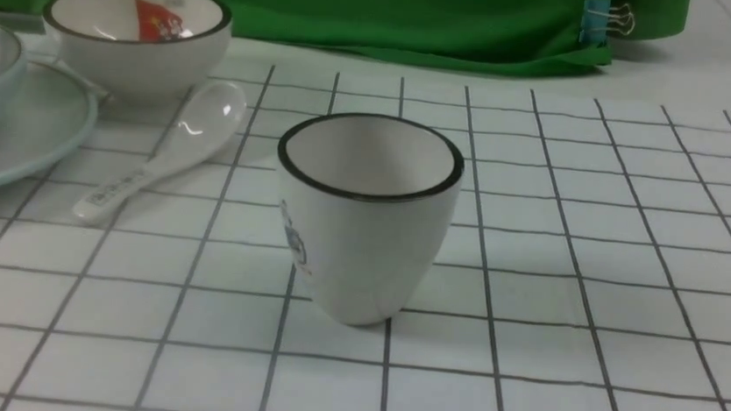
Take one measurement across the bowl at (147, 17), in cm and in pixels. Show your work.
Actual span: about 9.8 cm
Opposite edges: (58, 43), (229, 43)
Apparent span = 229 - 58 = 171 px
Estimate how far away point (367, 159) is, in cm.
35.5
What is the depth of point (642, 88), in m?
0.607
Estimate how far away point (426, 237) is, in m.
0.319
